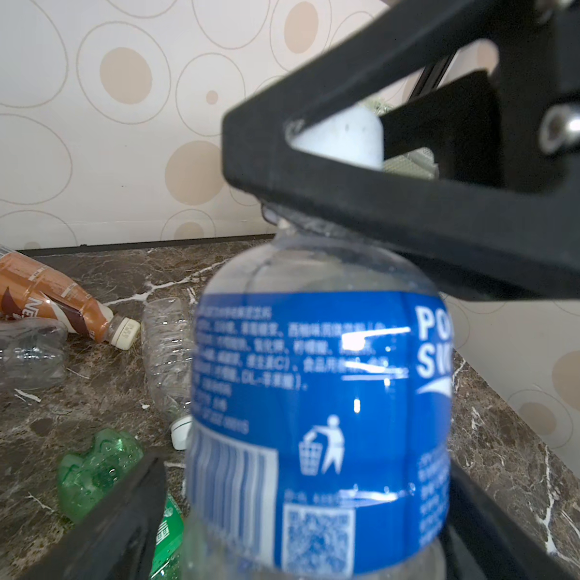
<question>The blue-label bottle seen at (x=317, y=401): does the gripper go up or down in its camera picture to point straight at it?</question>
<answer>up</answer>
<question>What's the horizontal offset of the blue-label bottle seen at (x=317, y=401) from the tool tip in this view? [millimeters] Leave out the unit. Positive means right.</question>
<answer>4</answer>
